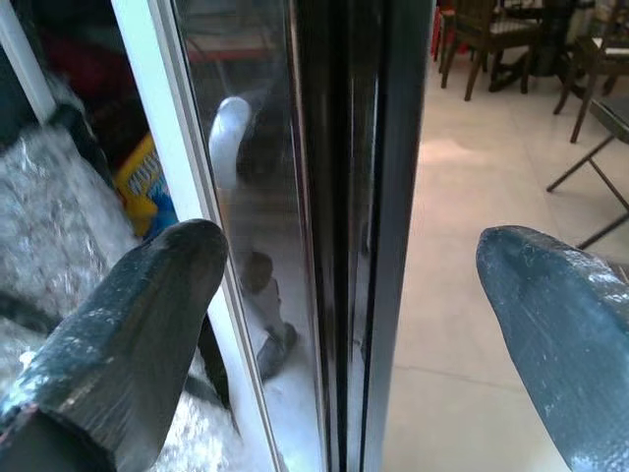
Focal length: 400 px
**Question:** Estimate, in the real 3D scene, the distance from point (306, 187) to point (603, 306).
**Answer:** roughly 8.8 cm

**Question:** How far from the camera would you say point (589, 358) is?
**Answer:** roughly 6.2 cm

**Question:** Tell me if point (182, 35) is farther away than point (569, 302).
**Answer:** yes

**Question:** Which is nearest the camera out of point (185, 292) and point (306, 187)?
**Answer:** point (185, 292)

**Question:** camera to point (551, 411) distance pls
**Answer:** roughly 7.2 cm

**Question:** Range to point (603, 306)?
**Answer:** roughly 6.1 cm

